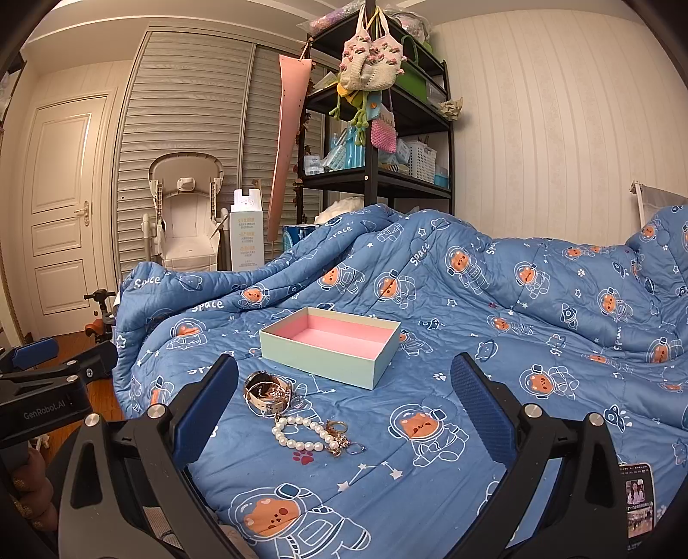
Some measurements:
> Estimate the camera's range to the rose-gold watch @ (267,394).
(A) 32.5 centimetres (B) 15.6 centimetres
(A)
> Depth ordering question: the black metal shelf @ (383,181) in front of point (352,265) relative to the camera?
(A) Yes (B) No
(B)
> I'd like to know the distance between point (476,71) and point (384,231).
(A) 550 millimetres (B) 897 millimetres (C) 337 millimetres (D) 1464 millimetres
(D)
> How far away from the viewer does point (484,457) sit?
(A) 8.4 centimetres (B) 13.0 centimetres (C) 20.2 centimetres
(C)
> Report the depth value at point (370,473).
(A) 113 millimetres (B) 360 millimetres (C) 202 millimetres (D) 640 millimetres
(C)
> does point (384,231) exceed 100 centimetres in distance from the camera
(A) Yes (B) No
(B)
